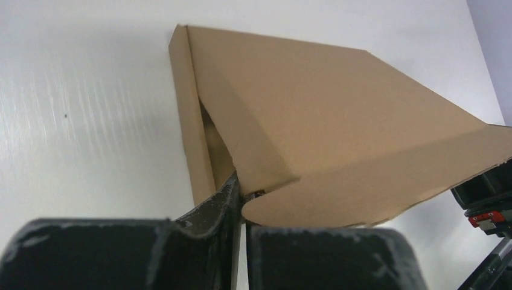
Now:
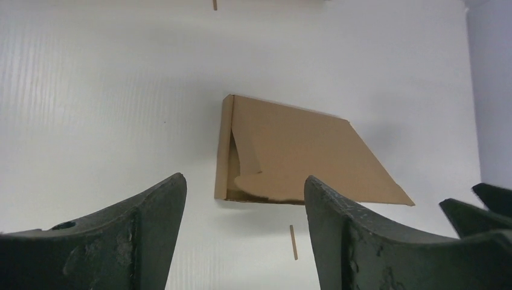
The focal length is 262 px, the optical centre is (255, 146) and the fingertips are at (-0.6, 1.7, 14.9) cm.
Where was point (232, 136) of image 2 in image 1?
[203, 110]
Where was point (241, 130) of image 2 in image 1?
[217, 90]
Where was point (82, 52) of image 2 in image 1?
out of view
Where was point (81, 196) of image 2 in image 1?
out of view
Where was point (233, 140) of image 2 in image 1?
[207, 116]
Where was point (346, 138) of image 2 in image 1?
[382, 74]
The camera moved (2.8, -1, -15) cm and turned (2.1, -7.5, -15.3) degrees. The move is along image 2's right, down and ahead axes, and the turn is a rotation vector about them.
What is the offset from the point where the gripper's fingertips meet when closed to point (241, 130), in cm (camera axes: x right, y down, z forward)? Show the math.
In image 1: (217, 90)
Lens distortion: small
With the camera's turn undone = (217, 90) rotated by (-2.1, 7.5, 15.3) degrees = (266, 97)
Shift in y = 97 - 130 = -33 px
Pixels from centre = 97 - 146 = -49 px
Depth = (focal length × move down - pixels from centre × move ahead) / shift = (262 × (-1) - (-49) × (-15)) / (-33) = (-262 - 735) / (-33) = -997 / (-33) = 30.2 cm
Right of the camera = (x - centre x) × depth / focal length = (241 - 255) × 30.2 / 262 = -1.6 cm
Down from the camera = (y - centre y) × depth / focal length = (130 - 146) × 30.2 / 262 = -1.8 cm
Offset = (right, down, depth) - fingertips = (-1.6, -1.8, 30.2) - (-0.6, 1.7, 14.9) = (-1.0, -3.5, 15.3) cm
Between the fingers? no
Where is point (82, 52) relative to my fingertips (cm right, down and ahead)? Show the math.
In image 1: out of view, so can't triangulate
Estimated depth ≈ 28.6 cm
Right of the camera ≈ -19.2 cm
Down from the camera ≈ -10.5 cm
Offset = (right, down, depth) - fingertips = (-19.2, -10.5, 28.6) - (-0.6, 1.7, 14.9) = (-18.6, -12.2, 13.7) cm
Between the fingers? no
